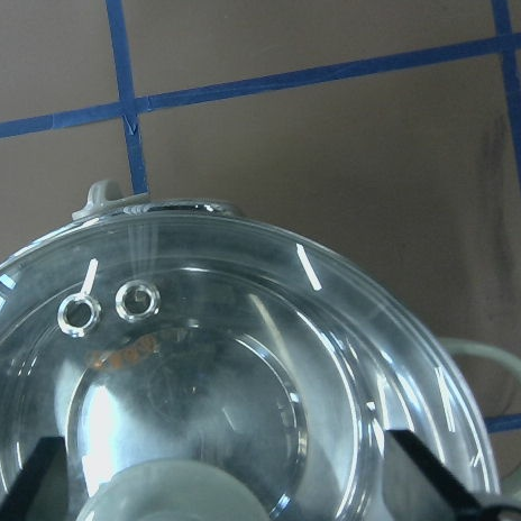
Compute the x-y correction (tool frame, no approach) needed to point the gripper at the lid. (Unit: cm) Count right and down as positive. (-2.7, -0.4)
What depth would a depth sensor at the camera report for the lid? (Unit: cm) 27.8
